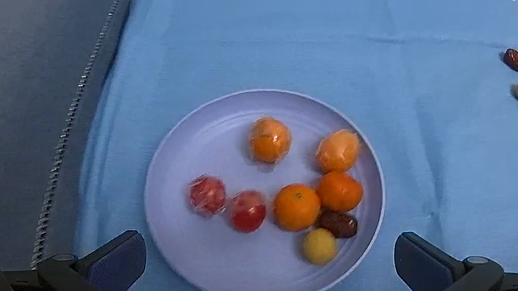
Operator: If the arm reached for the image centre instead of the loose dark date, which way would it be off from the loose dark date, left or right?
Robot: Left.
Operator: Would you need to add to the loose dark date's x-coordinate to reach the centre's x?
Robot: No.
